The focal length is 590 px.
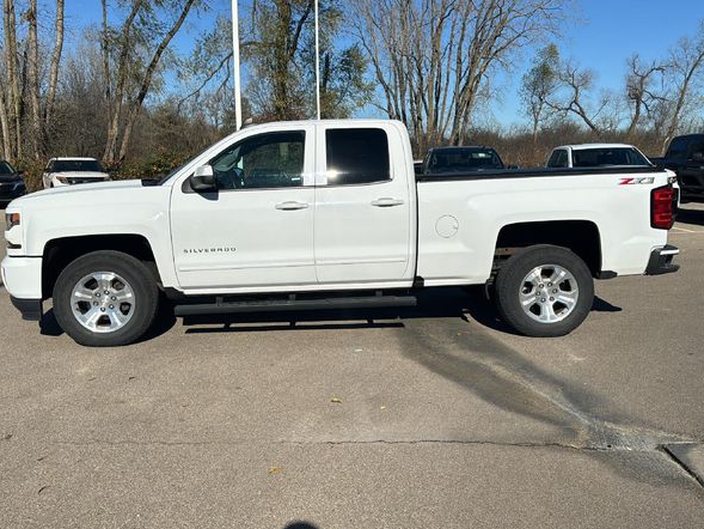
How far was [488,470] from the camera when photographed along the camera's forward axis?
3294 mm

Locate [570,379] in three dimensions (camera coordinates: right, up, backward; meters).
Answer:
(1.72, -0.91, -4.65)

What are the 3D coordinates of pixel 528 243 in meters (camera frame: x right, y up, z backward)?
(1.72, 0.20, -5.74)

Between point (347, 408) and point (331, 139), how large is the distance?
96.5 inches

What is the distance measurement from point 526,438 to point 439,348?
175 cm

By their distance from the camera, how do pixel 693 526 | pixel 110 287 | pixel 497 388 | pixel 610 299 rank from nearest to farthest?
pixel 693 526, pixel 497 388, pixel 110 287, pixel 610 299

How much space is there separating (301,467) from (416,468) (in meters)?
0.65

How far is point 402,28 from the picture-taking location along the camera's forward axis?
1522 inches

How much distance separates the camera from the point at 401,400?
4.25m

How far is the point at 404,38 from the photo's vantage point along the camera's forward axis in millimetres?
39062

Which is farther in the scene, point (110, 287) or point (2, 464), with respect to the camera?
point (110, 287)

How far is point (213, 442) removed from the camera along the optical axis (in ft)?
12.0

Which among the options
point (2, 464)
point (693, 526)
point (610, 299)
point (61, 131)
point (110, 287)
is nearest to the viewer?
point (693, 526)

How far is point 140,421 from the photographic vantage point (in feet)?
12.9

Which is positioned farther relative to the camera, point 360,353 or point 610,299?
point 610,299

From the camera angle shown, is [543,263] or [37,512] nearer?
[37,512]

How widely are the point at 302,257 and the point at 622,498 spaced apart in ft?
10.2

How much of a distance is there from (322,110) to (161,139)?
472 inches

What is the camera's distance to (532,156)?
36.8 meters

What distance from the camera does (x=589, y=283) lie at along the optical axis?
552 cm

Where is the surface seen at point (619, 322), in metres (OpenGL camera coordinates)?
(2.80, -0.61, -6.20)

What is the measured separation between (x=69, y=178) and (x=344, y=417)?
665 inches

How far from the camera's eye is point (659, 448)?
3552 mm
